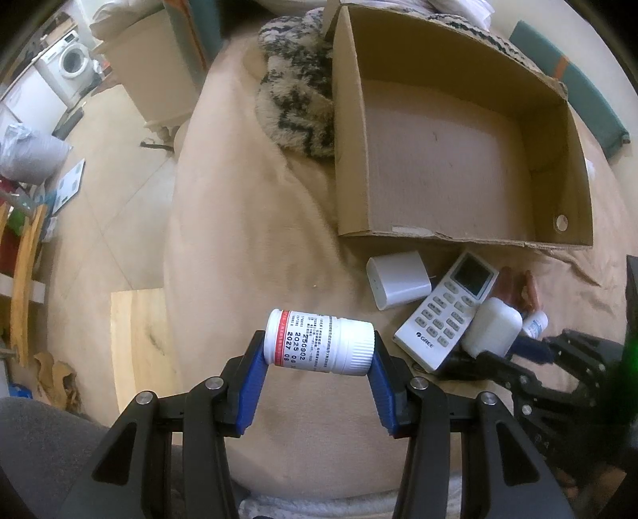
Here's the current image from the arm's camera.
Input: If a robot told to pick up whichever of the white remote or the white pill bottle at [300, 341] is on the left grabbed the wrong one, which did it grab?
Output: The white remote.
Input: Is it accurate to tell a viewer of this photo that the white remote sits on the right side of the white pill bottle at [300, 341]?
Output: Yes.
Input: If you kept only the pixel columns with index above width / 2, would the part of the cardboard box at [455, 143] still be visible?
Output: Yes.
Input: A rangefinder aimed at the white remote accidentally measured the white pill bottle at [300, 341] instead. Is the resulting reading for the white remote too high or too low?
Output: Too low.
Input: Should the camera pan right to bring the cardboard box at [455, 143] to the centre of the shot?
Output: Yes.
